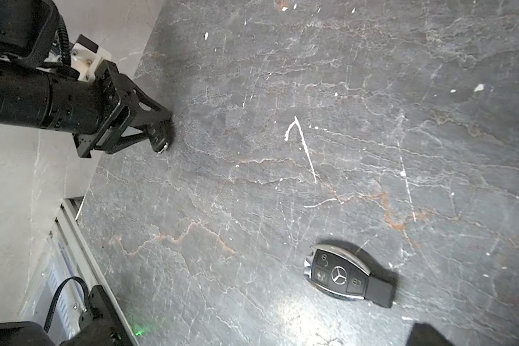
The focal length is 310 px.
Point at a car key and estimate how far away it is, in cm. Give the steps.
Pixel: (335, 271)
Opposite edges: (339, 298), (361, 260)
Apparent size = √((361 − 339)² + (298 − 260)²) = 44 px
Real size ≈ 3.4 cm
Distance = focal length × real size / apparent size = 310 × 3.4 / 44 = 24.0 cm
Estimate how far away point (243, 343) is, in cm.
30.6
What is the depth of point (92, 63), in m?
0.396
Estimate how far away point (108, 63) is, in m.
0.357
